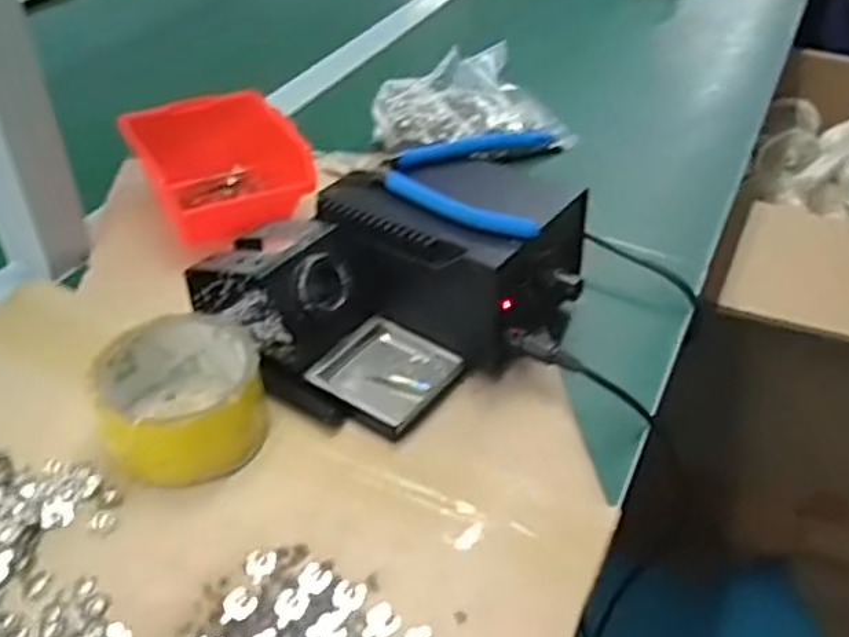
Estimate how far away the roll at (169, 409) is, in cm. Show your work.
Opposite edges: (93, 401), (266, 402)
Real size across the view ≈ 9.4 cm
Size in pixels = √((266 - 93)² + (402 - 401)²) = 173 px
Focal length ≈ 810 px
Depth = focal length · real size / size in pixels = 810 · 9.4 / 173 = 44.0 cm
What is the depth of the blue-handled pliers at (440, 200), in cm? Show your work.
Opposite edges: (368, 171), (556, 136)
Real size across the view ≈ 12.1 cm
Size in pixels = √((556 - 368)² + (171 - 136)²) = 191 px
Depth = focal length · real size / size in pixels = 810 · 12.1 / 191 = 51.3 cm
